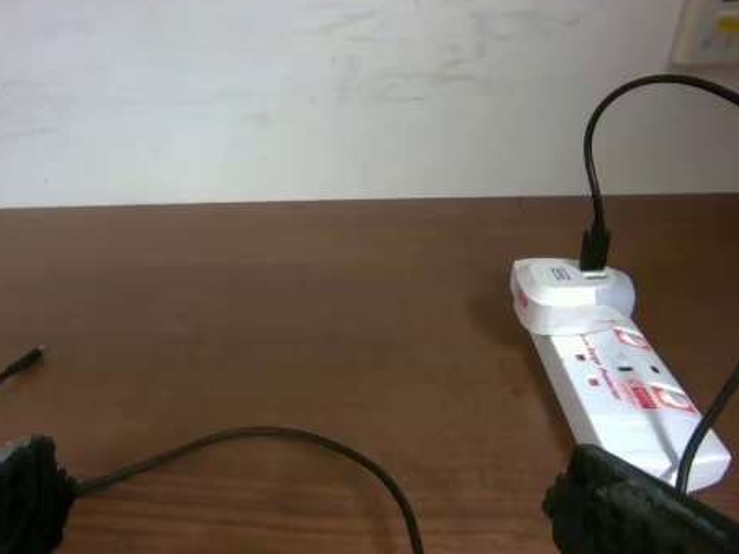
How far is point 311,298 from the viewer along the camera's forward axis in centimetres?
44.1

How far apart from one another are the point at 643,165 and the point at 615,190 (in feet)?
0.120

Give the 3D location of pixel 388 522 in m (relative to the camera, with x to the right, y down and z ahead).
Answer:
(0.009, 0.123, 0.270)

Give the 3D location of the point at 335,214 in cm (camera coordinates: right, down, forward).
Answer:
(-3.8, -6.8, 58.3)

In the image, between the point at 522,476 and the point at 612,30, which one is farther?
the point at 612,30

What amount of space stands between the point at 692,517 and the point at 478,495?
9.15 inches

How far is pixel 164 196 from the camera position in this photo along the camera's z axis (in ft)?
1.965

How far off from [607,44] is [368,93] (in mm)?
238

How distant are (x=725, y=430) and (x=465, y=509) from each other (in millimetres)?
165

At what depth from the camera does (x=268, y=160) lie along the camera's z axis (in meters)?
0.585

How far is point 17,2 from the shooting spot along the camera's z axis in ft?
1.579

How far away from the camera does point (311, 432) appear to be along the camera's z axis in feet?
1.045

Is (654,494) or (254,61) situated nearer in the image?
(654,494)

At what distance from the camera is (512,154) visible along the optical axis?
59.9 centimetres

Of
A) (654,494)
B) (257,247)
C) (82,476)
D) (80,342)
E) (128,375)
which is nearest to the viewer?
(654,494)

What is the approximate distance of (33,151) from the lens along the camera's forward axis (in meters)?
0.560

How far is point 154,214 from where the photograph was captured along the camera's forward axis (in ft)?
1.921

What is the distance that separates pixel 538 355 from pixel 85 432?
303 mm

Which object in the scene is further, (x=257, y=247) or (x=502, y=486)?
(x=257, y=247)

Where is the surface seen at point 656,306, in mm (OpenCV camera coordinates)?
(221, 23, 435)

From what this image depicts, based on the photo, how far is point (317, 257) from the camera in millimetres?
502

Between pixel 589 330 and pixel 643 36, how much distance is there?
1.147 feet

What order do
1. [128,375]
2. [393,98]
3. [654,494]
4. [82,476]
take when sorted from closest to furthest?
[654,494]
[82,476]
[128,375]
[393,98]
